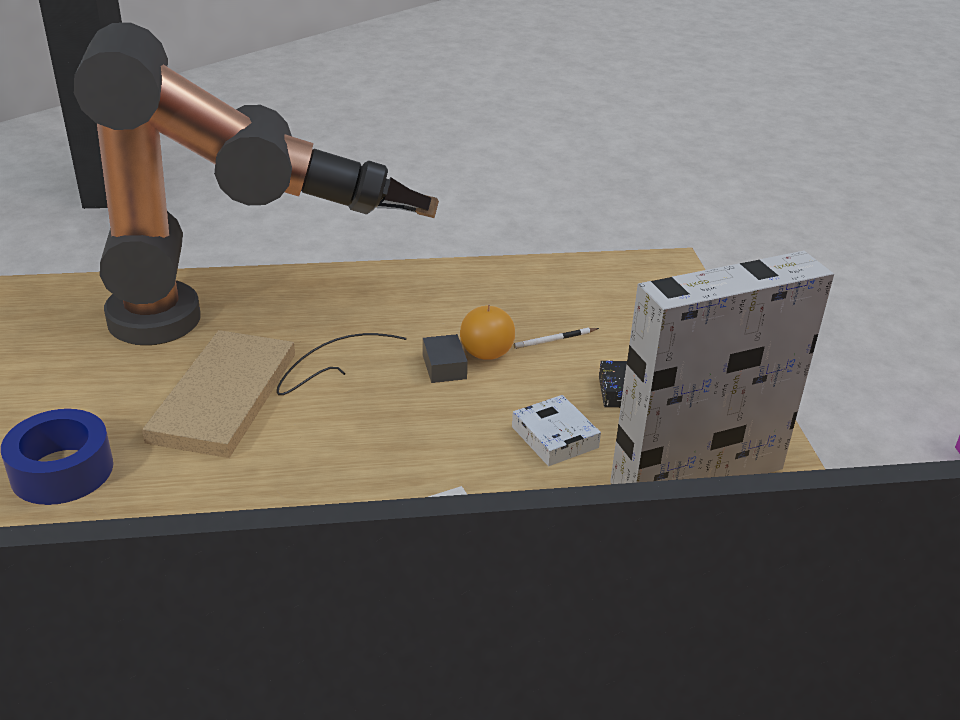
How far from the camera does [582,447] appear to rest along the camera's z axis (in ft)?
4.212

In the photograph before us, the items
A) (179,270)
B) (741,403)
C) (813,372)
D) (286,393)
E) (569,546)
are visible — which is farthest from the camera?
(813,372)

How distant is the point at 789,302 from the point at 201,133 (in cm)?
74.2

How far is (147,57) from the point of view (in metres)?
1.257

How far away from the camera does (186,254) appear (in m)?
2.910

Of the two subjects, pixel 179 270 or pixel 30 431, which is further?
pixel 179 270

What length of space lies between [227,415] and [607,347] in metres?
0.531

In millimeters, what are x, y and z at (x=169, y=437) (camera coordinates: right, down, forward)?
(-373, 93, 1266)

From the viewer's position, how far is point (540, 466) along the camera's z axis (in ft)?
4.168

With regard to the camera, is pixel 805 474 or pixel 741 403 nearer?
pixel 805 474

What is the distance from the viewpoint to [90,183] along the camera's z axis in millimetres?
3060

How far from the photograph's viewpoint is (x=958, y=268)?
2983 mm

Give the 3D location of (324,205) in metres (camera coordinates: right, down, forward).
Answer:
(-0.469, -0.465, 3.172)

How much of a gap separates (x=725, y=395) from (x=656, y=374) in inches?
4.29

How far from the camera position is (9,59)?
11.556 feet

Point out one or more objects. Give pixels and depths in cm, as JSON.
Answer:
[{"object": "pen", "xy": [553, 337], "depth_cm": 148.4}]

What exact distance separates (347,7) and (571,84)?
3.617 feet

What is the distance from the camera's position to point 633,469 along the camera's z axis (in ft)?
3.890
